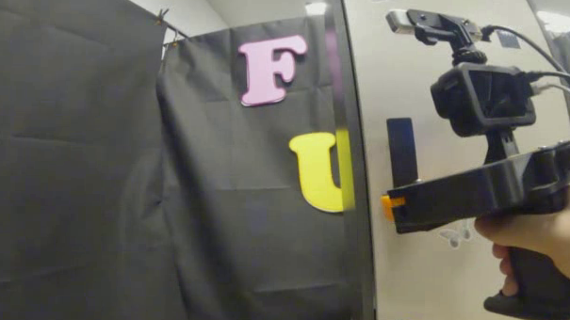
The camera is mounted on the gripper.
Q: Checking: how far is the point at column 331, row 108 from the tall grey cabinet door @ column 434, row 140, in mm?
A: Around 798 mm.
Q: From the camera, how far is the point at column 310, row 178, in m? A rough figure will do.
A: About 1.10 m.
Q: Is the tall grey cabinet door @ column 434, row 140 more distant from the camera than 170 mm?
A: yes
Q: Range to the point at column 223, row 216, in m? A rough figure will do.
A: Around 1.09 m.
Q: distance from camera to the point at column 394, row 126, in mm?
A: The depth is 357 mm.
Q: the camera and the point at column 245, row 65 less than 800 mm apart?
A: no
